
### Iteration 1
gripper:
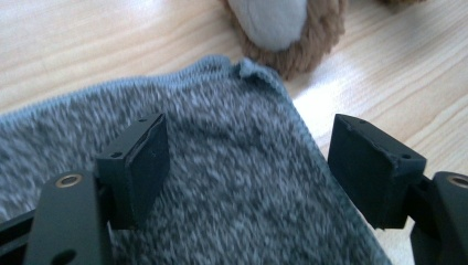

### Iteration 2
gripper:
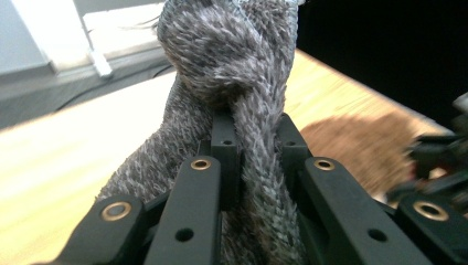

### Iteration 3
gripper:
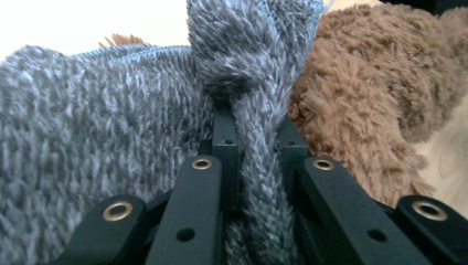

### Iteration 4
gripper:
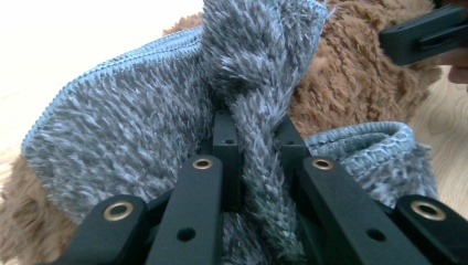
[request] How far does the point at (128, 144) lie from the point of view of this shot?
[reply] The camera is separated from the point at (128, 144) by 10.1 cm.
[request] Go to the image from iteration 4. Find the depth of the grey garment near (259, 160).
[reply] Seen from the camera, the grey garment near (259, 160) lies at a depth of 8.5 cm.
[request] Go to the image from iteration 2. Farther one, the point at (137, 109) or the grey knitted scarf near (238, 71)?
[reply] Seen from the camera, of the point at (137, 109) and the grey knitted scarf near (238, 71) the further one is the point at (137, 109).
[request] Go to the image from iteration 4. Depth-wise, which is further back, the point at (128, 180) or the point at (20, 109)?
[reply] Depth comparison of the point at (128, 180) and the point at (20, 109): the farther is the point at (20, 109).
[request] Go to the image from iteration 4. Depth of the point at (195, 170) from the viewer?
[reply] The distance between the lens and the point at (195, 170) is 7.4 cm.
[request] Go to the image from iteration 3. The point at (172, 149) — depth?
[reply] The point at (172, 149) sits 10.7 cm from the camera.
